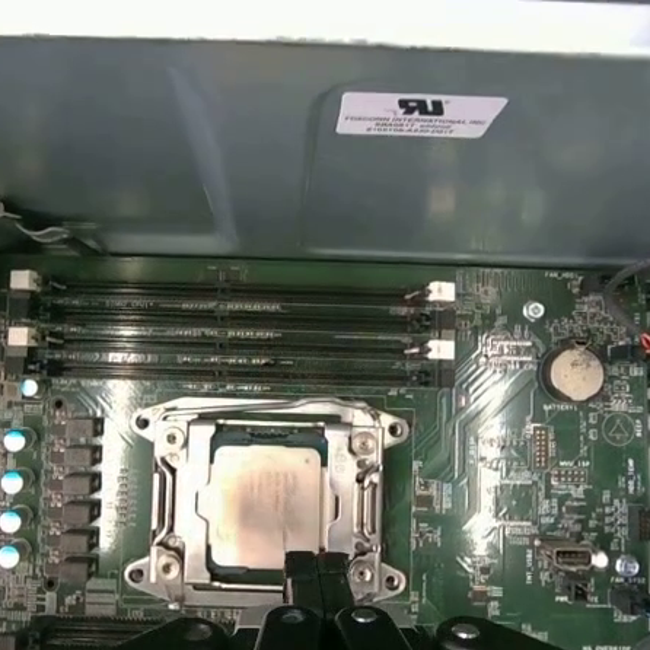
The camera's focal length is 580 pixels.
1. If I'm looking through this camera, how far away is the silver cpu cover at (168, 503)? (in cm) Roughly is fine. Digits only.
21
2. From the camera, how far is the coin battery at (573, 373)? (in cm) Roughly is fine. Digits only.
21
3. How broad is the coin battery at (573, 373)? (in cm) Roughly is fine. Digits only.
2
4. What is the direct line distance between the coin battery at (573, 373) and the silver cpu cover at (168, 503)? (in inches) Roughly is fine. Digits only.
6
